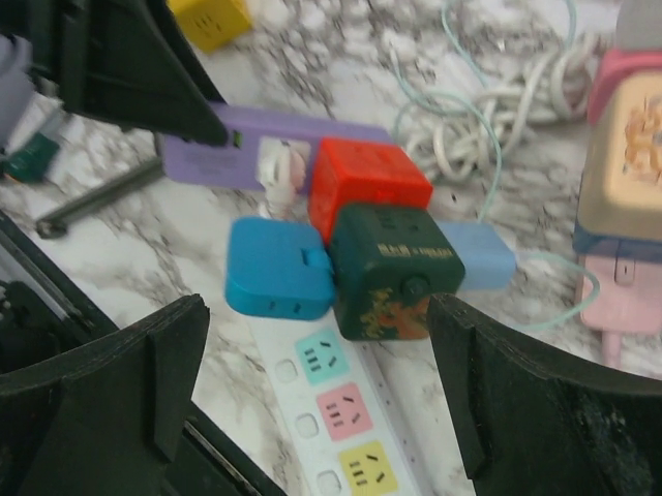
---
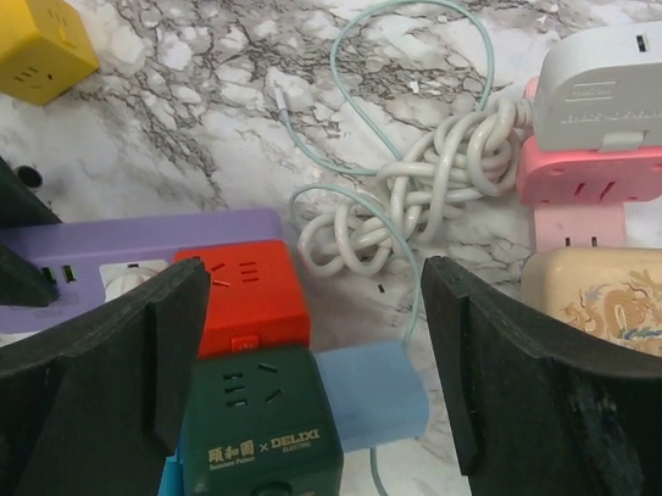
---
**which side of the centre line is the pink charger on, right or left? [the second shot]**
right

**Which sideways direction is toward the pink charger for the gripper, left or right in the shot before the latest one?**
right

